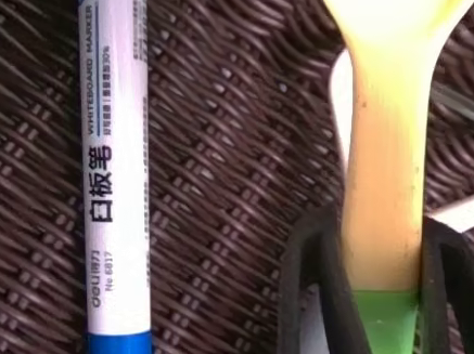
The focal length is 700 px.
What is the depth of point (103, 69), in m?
0.18
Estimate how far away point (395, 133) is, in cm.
11.7
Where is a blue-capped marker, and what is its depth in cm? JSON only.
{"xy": [113, 64], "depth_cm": 17.8}
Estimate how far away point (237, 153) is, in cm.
21.5
